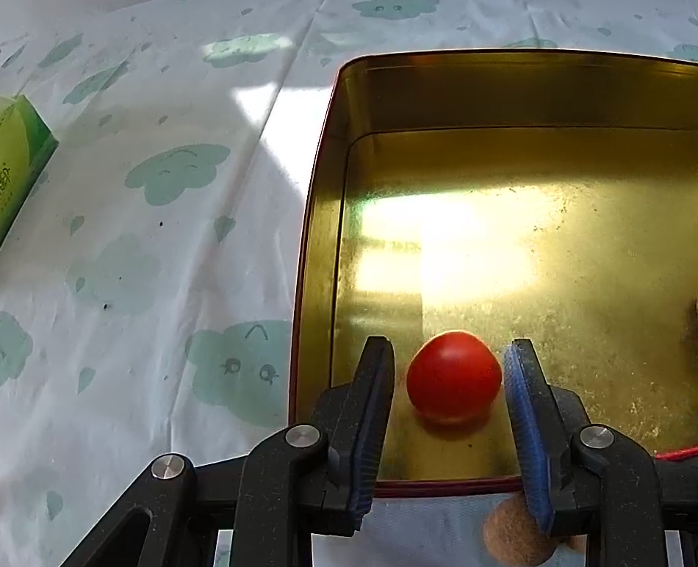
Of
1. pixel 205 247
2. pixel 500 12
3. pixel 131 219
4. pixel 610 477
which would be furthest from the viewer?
pixel 500 12

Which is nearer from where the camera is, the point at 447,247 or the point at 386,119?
the point at 447,247

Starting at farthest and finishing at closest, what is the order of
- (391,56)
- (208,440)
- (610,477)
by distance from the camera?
(391,56)
(208,440)
(610,477)

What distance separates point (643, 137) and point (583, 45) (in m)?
0.10

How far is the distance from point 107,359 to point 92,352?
0.01 m

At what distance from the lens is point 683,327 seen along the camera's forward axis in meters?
0.15

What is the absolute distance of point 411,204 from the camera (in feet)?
0.66

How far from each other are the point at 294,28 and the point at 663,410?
13.38 inches

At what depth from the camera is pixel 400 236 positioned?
0.19 meters

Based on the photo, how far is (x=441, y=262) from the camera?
0.18 metres

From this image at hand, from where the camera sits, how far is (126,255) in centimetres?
21.6

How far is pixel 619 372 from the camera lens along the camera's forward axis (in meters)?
0.15

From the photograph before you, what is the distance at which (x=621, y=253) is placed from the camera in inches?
6.68

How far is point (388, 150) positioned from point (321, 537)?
6.97 inches

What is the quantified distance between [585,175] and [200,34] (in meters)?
0.33

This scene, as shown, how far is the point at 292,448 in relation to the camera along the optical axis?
77 mm

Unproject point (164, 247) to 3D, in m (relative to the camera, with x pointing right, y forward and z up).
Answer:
(-0.094, 0.215, 0.016)

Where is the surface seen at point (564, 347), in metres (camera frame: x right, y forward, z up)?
(0.080, 0.156, -0.026)

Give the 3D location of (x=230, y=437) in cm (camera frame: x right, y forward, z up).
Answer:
(-4.6, 16.1, -5.8)

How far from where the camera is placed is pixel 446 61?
0.18 metres

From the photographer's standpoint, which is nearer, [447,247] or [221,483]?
[221,483]

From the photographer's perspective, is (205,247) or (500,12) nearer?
(205,247)

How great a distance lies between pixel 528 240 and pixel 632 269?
4.8 centimetres
